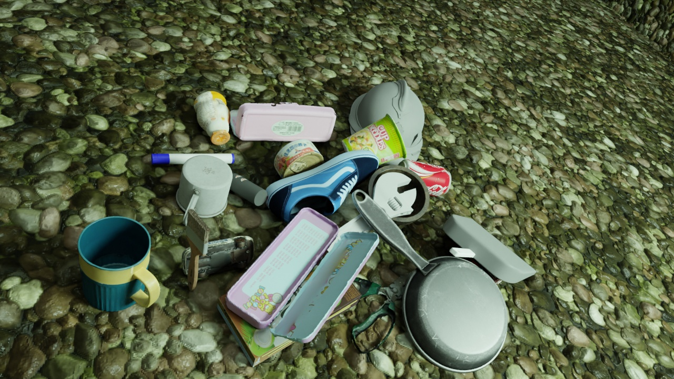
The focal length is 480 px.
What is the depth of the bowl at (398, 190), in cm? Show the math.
Endpoints: (377, 169), (422, 215)
Actual size ≈ 12.4 cm
Size in the image = √((422 − 377)² + (215 − 169)²) = 64 px
Depth = focal length × actual size ÷ size in the image = 480 × 12.4 ÷ 64 = 93.0 cm
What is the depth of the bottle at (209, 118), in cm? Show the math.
Endpoints: (206, 91), (221, 145)
Actual size ≈ 10.6 cm
Size in the image = √((221 − 206)² + (145 − 91)²) = 56 px
Depth = focal length × actual size ÷ size in the image = 480 × 10.6 ÷ 56 = 90.9 cm
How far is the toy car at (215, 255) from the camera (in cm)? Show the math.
Endpoints: (182, 266), (254, 247)
Actual size ≈ 11.3 cm
Size in the image = √((254 − 182)² + (266 − 247)²) = 74 px
Depth = focal length × actual size ÷ size in the image = 480 × 11.3 ÷ 74 = 73.3 cm
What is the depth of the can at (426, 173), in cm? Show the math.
Endpoints: (404, 159), (441, 195)
Actual size ≈ 10.8 cm
Size in the image = √((441 − 404)² + (195 − 159)²) = 52 px
Depth = focal length × actual size ÷ size in the image = 480 × 10.8 ÷ 52 = 99.7 cm
